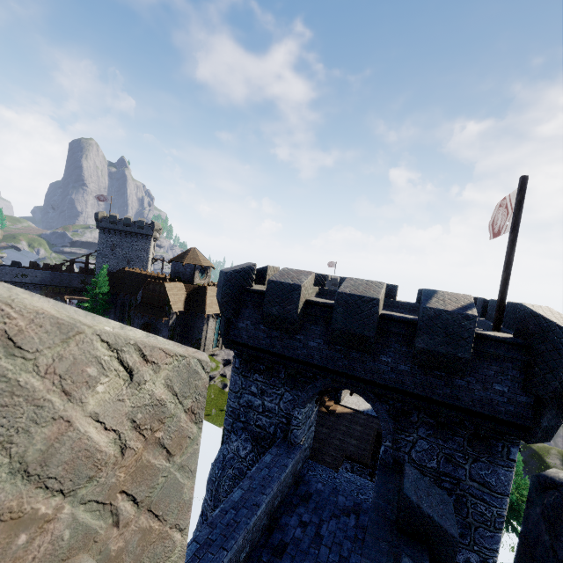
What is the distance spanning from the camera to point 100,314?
132ft

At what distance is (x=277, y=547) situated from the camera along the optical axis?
7.66 metres

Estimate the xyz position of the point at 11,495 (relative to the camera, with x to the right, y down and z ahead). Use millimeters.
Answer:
(-650, 516, 678)

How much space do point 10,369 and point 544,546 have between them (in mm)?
1360

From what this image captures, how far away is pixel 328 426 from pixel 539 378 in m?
10.3

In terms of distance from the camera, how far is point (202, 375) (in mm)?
1277

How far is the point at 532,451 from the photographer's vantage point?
42250mm

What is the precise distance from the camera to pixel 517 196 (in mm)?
8516

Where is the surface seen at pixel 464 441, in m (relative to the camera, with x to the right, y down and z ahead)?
(5.48, 4.77, 8.41)

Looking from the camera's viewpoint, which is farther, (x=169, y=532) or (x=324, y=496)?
(x=324, y=496)

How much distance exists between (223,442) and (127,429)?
13.0 meters

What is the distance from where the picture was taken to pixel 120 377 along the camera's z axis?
896 mm

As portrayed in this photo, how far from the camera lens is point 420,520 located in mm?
6543

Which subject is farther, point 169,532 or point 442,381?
point 442,381

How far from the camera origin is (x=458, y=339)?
25.1ft

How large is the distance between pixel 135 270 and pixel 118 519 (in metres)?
48.8

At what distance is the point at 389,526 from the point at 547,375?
541cm

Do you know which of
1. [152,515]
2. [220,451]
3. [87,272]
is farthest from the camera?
[87,272]

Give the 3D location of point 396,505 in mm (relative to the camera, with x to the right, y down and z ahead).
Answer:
(3078, 6002, 7547)

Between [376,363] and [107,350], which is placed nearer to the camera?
[107,350]

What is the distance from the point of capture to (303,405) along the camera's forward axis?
34.4 feet

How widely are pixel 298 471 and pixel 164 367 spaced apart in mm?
11529

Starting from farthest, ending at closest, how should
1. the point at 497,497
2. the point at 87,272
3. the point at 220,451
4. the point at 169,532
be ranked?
the point at 87,272 → the point at 220,451 → the point at 497,497 → the point at 169,532
